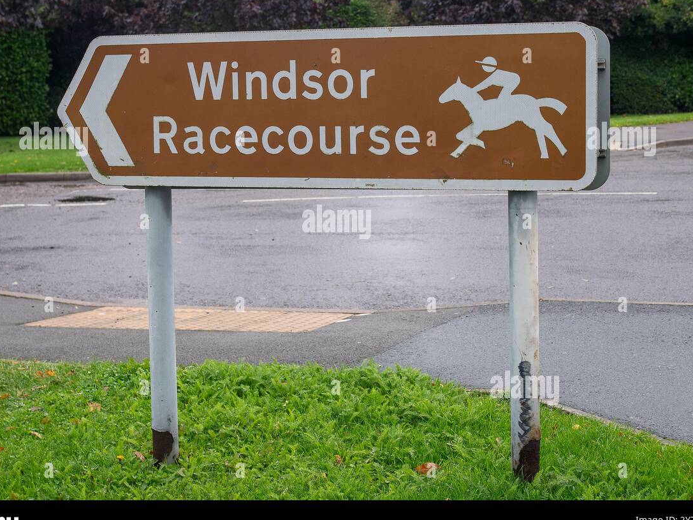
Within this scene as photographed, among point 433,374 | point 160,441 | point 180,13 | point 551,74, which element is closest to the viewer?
point 551,74

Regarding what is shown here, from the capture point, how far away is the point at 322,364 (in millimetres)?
5793

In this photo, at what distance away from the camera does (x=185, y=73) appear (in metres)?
3.75

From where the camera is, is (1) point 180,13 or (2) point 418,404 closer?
(2) point 418,404

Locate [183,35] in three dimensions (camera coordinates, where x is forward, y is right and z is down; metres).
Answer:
(3.77, -0.64, -0.88)

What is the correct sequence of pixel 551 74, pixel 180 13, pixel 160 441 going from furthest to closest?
pixel 180 13 → pixel 160 441 → pixel 551 74

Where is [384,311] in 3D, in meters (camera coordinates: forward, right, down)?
(7.41, 0.29, 0.39)

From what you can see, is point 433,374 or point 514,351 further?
point 433,374

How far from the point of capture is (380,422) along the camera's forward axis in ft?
15.1

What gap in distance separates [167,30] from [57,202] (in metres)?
11.7

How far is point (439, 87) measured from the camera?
3485 mm

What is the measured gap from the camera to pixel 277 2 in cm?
2468

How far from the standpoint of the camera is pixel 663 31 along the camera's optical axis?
33331 mm

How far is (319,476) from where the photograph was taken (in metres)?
3.94

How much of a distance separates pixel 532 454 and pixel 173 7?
909 inches

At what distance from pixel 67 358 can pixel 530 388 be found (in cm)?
354

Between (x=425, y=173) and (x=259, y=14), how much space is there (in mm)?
21787

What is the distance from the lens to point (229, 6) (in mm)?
25057

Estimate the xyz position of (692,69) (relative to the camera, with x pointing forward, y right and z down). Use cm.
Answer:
(3451, 1234, -677)

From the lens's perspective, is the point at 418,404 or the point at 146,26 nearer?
the point at 418,404

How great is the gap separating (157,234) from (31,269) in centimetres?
619

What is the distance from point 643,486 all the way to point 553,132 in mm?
1457

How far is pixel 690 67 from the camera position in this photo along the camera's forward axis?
3445 cm
